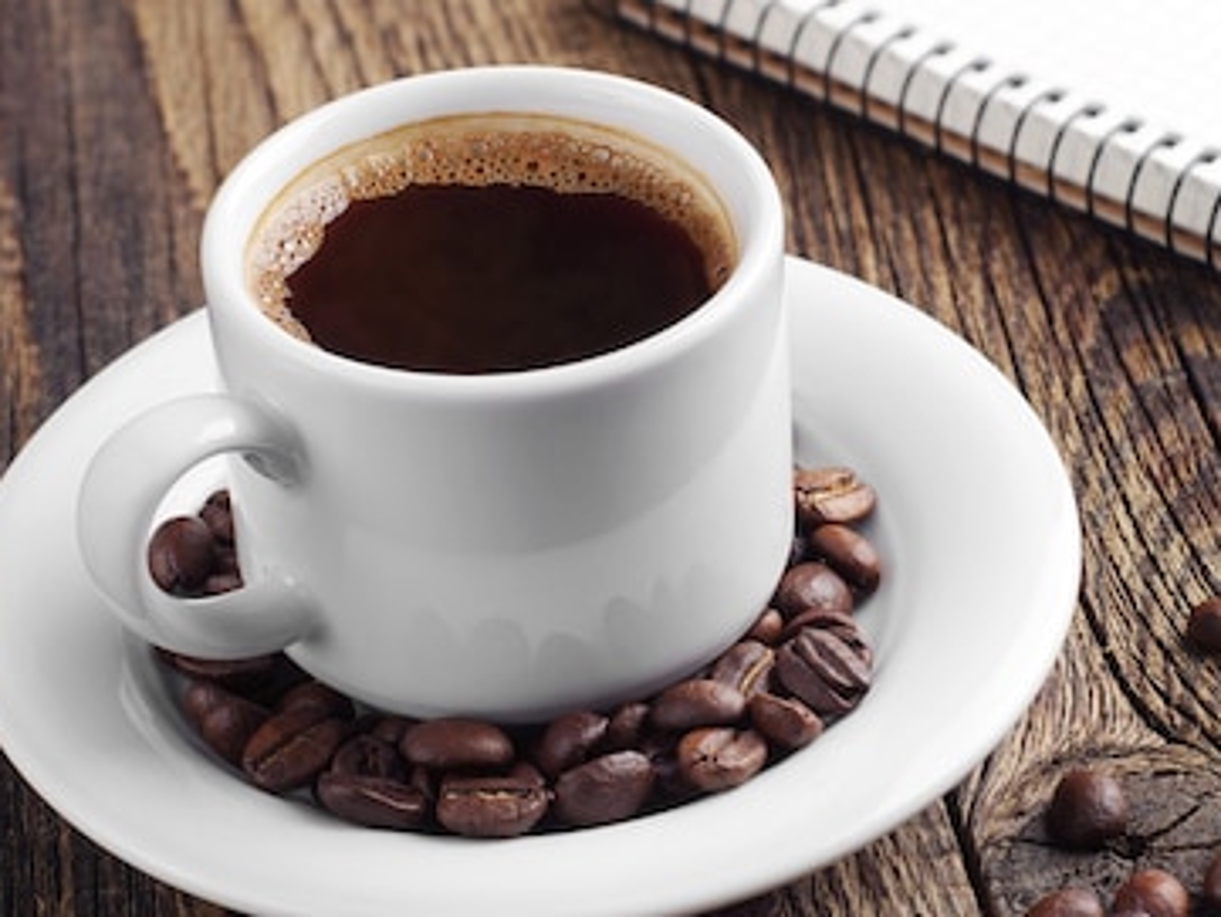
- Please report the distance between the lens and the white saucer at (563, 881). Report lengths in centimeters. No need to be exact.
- 45 centimeters
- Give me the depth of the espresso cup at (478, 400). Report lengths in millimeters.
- 454 millimeters
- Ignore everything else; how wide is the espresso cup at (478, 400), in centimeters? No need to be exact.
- 7 centimeters
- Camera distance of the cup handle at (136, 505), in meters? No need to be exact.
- 0.47 meters
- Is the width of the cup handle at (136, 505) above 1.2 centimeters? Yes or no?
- Yes
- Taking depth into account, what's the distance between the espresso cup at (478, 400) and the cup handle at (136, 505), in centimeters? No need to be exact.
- 4 centimeters
